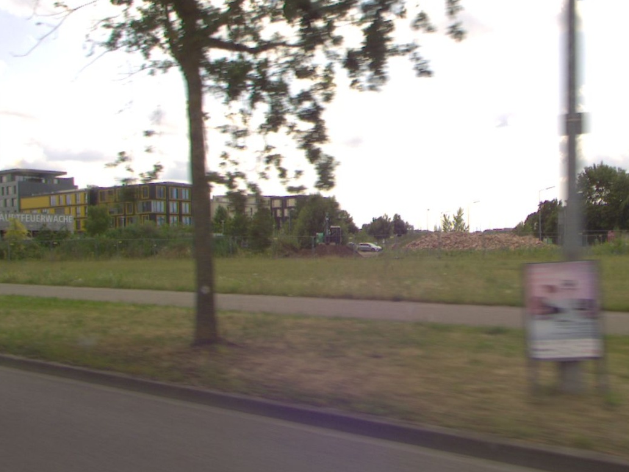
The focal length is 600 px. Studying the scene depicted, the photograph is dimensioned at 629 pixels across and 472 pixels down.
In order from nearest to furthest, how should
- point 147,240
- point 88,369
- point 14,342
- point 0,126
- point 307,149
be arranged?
point 88,369 → point 14,342 → point 307,149 → point 147,240 → point 0,126

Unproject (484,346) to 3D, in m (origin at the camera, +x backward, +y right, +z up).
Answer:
(-7.98, 2.33, -1.46)

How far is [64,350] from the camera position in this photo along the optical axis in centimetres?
854

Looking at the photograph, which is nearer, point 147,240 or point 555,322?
point 555,322

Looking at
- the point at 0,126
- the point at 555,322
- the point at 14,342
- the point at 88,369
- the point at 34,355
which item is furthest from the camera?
the point at 0,126

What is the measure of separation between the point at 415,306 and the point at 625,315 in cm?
424

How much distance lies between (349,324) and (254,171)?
327 cm

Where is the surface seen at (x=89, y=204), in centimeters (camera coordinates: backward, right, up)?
(-7103, -2488, 335)

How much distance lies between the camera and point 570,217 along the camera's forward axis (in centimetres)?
530

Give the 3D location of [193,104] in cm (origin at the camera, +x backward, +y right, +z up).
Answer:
(-850, -162, 172)

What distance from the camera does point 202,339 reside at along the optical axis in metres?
8.40

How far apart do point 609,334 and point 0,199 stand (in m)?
67.1

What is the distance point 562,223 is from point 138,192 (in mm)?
7693

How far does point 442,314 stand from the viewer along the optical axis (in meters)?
11.6

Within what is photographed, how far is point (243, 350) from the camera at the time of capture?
8131 millimetres

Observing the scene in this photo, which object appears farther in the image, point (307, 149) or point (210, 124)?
point (307, 149)

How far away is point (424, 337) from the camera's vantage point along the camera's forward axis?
9011mm

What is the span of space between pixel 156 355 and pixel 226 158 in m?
4.15

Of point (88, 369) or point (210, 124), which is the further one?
point (210, 124)

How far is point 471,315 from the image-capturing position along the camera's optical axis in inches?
438

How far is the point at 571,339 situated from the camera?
5243mm

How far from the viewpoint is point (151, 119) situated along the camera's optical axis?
11.2 metres

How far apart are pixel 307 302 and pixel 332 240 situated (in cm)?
4496
